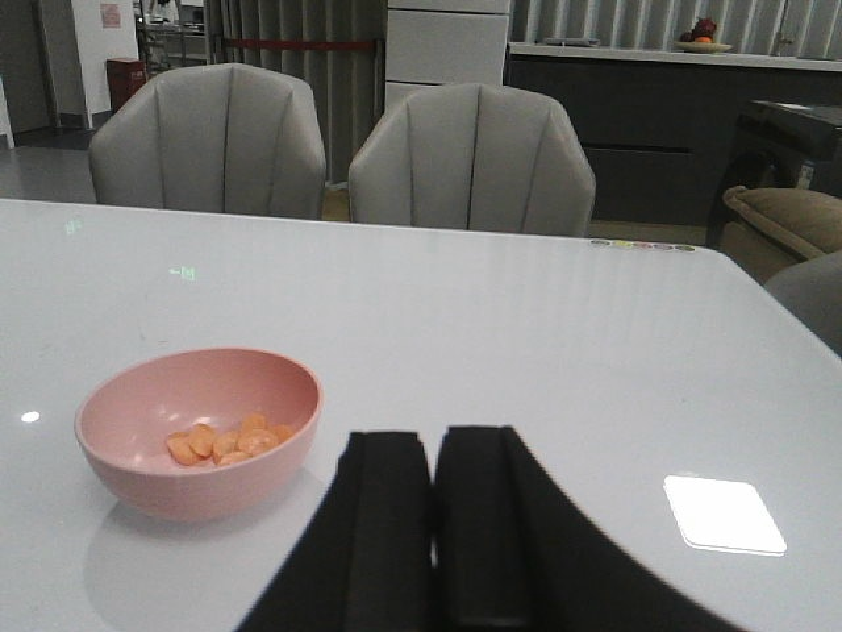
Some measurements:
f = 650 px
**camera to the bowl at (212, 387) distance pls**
17.1 inches.

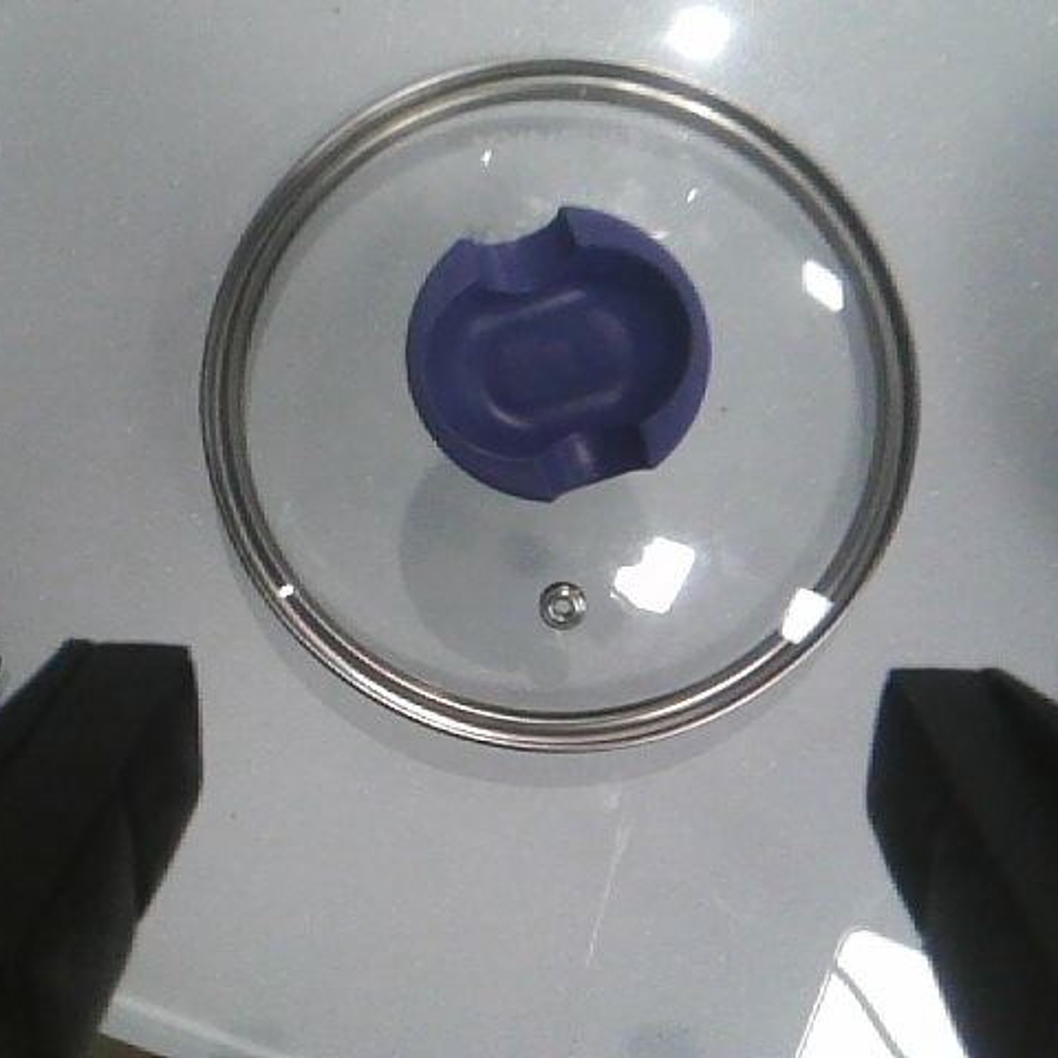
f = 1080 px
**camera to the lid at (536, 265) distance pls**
8.8 inches.

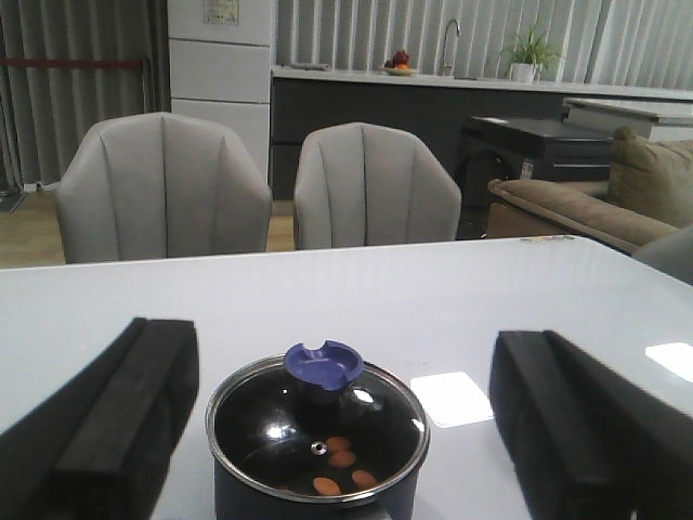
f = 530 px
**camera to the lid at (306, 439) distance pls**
14.9 inches.

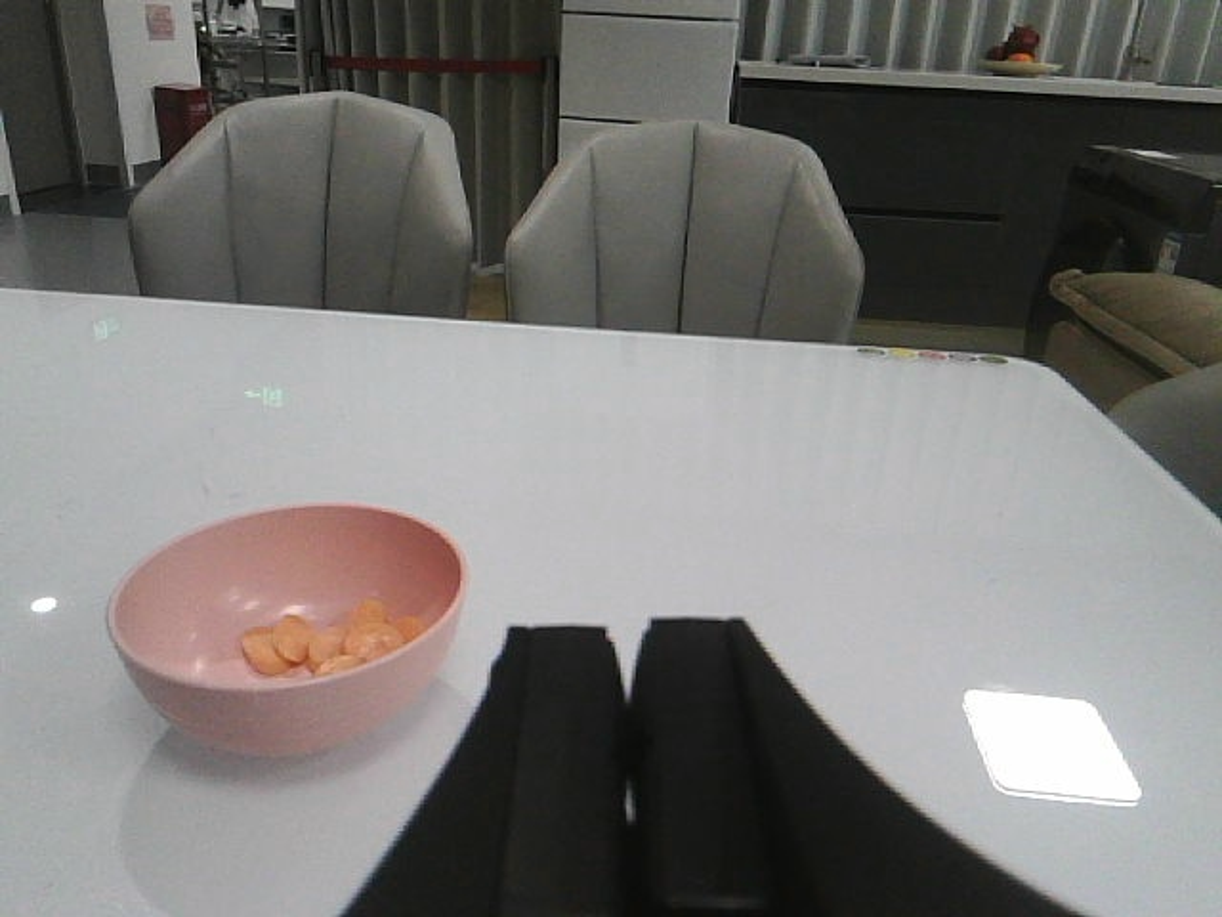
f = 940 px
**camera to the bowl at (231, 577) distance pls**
16.5 inches.

